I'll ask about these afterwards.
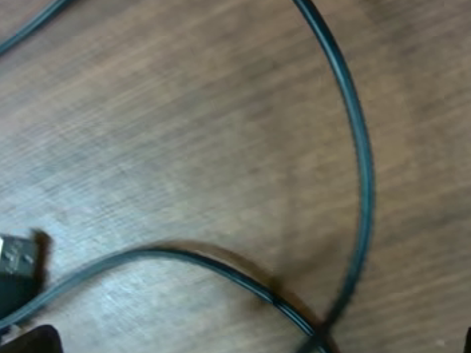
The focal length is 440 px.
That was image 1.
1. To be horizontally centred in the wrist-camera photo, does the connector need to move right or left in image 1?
right
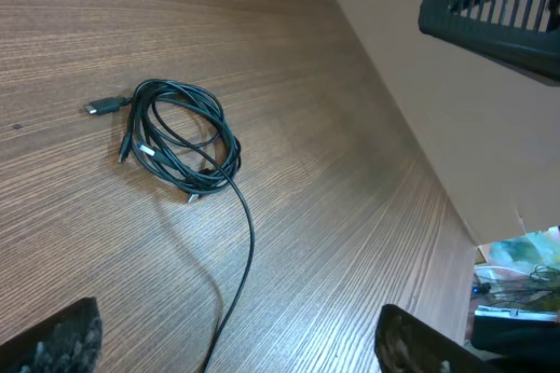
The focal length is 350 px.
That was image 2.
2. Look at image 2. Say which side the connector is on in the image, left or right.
left
